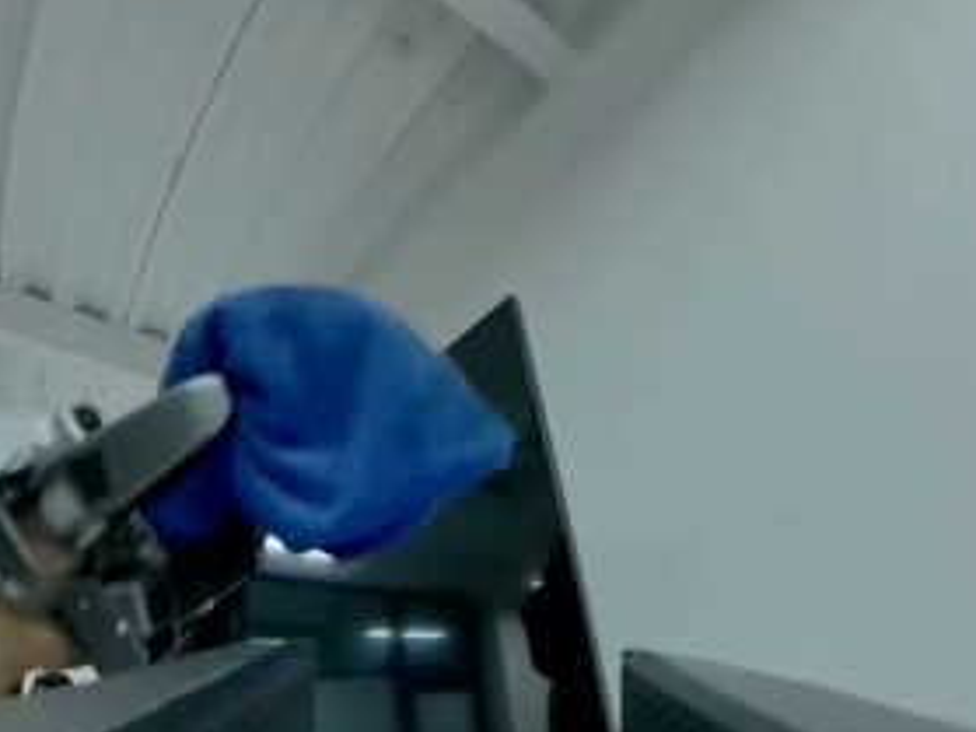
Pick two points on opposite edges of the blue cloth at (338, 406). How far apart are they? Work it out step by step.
Physical span ≈ 11.0 cm
Edge pixels: (326, 547), (349, 296)
Apparent span = √((349 − 326)² + (547 − 296)²) = 252 px
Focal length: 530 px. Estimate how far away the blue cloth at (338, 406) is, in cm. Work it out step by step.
Depth = focal length × physical span / apparent span = 530 × 11.0 / 252 = 23.1 cm
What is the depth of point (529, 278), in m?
1.079
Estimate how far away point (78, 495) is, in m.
0.197
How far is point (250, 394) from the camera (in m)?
0.208
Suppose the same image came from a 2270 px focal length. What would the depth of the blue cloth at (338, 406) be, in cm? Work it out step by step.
Depth = focal length × physical span / apparent span = 2270 × 11.0 / 252 = 99.1 cm
